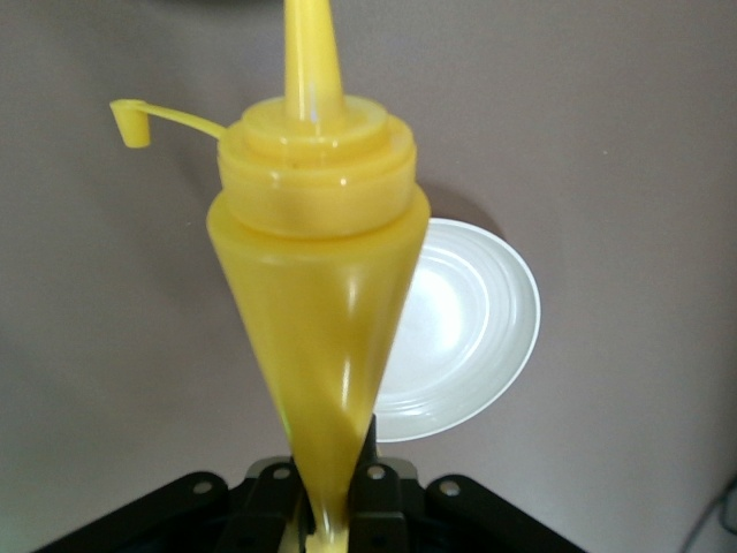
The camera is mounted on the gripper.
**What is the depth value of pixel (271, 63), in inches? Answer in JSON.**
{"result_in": 9.8}

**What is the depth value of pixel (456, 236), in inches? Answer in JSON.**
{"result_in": 11.7}

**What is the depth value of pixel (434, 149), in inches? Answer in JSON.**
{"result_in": 11.2}

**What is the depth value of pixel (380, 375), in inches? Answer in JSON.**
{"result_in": 5.2}

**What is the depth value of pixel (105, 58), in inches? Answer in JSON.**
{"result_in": 9.2}

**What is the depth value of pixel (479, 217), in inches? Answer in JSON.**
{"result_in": 12.3}

